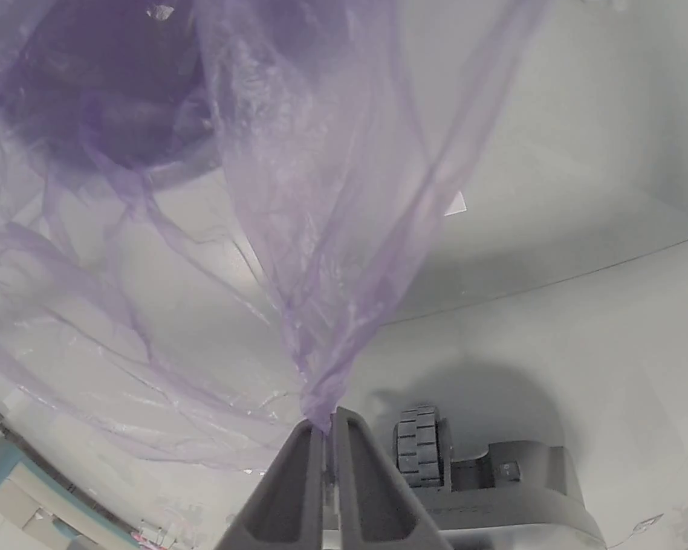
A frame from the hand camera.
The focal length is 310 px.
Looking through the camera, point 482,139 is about 266 mm away.
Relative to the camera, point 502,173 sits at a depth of 278 mm.
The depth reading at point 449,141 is 245 mm.
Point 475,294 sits 353 mm from the camera.
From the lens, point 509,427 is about 454 mm away.
